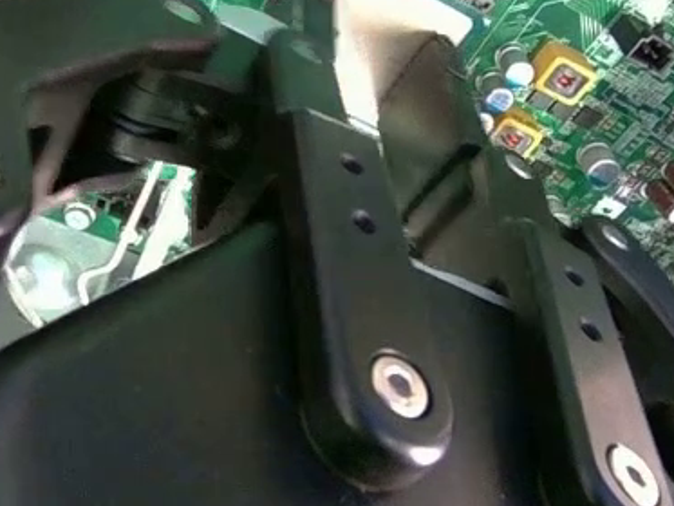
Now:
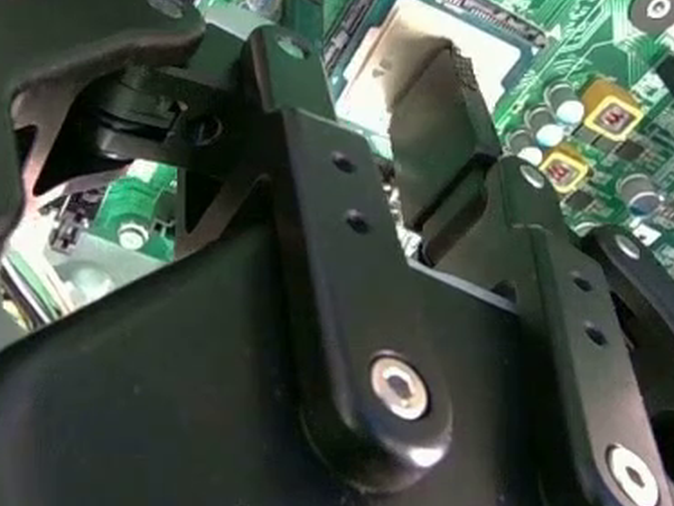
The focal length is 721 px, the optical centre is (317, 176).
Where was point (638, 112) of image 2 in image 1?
[593, 75]
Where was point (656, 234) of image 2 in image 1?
[622, 206]
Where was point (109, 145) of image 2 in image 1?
moved
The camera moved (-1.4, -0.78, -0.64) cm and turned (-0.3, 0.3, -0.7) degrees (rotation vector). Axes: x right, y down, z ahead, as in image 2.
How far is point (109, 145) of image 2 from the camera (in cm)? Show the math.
Match in image 1: it moved, so can't triangulate
Estimated depth ≈ 11.4 cm
